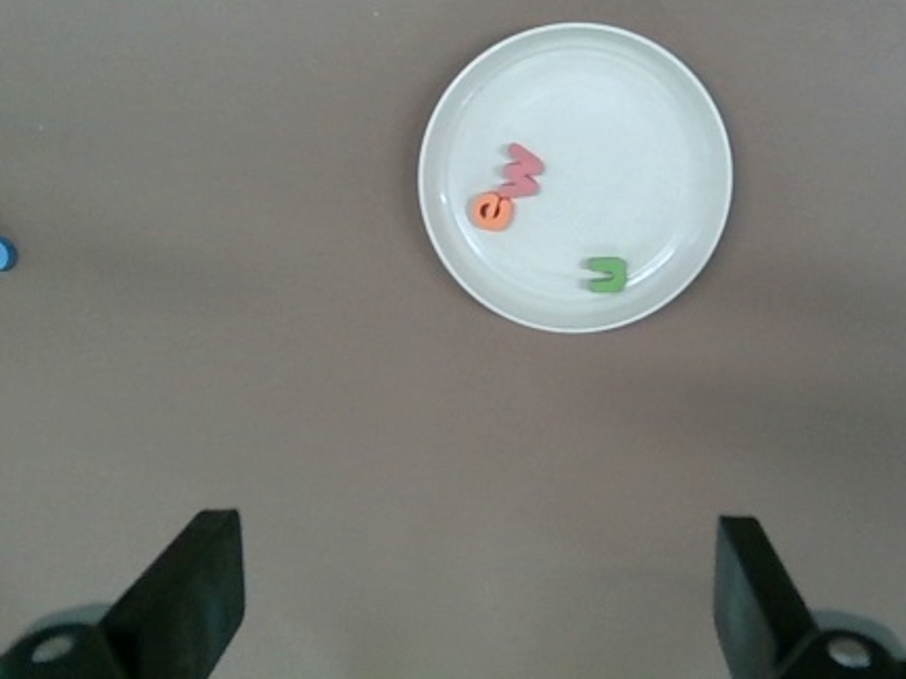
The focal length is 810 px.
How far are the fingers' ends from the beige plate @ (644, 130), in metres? Estimated at 0.387m.
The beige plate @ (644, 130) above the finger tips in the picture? Yes.
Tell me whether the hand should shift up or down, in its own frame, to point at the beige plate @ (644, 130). The gripper should go up.
